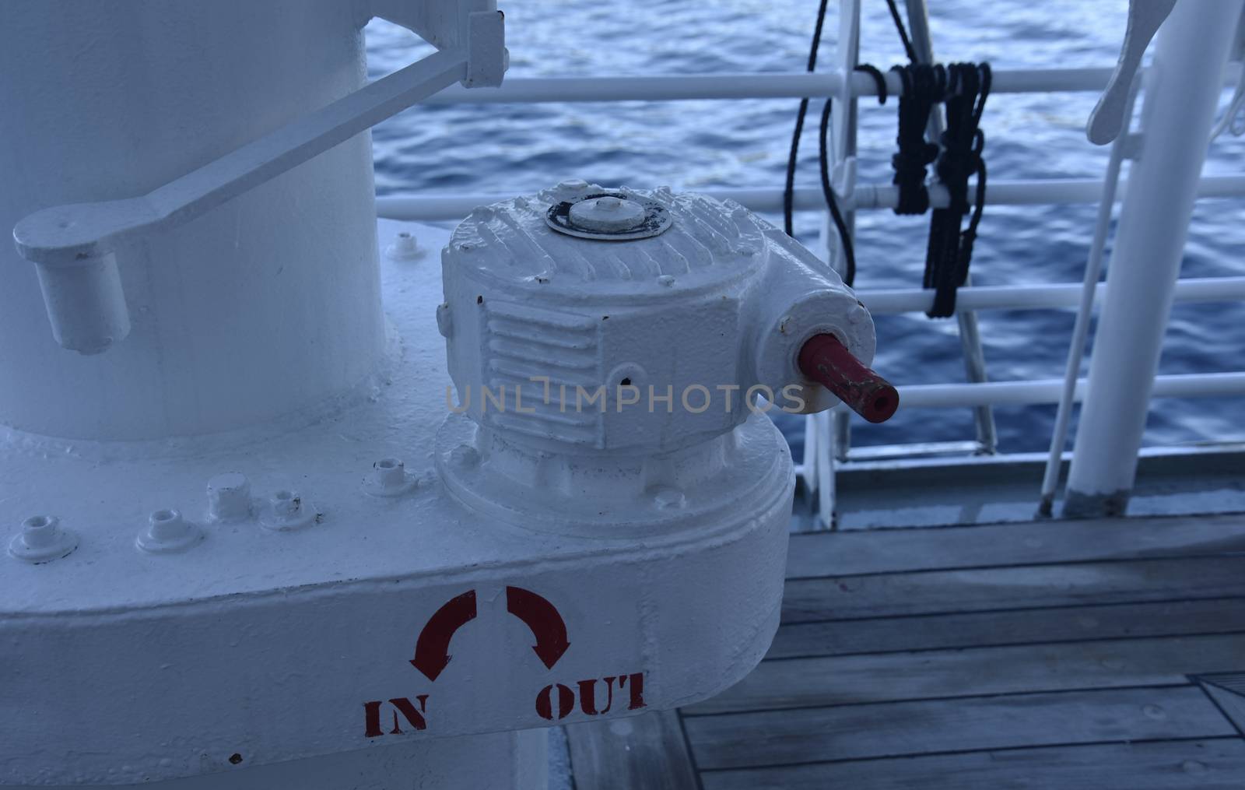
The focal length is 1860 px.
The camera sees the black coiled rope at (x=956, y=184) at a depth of 169.8 in.
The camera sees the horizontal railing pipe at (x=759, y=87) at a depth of 164.6 in.
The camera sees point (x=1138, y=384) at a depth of 169.9 in.
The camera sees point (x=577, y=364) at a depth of 101.1 in.
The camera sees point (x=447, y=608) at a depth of 105.1 in.
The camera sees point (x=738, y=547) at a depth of 107.6 in.
